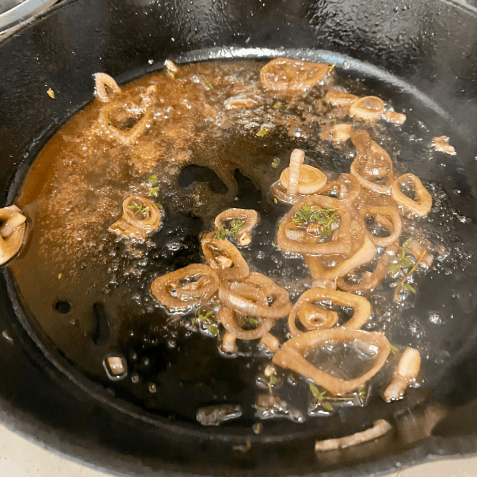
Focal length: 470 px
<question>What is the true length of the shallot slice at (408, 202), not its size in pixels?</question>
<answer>2.2 centimeters.</answer>
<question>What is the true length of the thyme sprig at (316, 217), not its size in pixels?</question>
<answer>2.0 centimeters.</answer>
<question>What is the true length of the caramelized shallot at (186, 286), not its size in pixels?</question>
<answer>2.9 centimeters.</answer>
